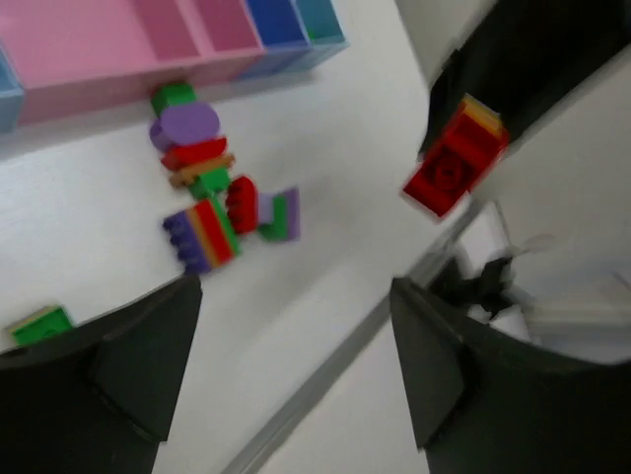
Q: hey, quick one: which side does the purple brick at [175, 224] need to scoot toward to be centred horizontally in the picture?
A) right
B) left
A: A)
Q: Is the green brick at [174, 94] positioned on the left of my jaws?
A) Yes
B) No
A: A)
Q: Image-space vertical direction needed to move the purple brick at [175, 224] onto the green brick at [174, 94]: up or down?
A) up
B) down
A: A)
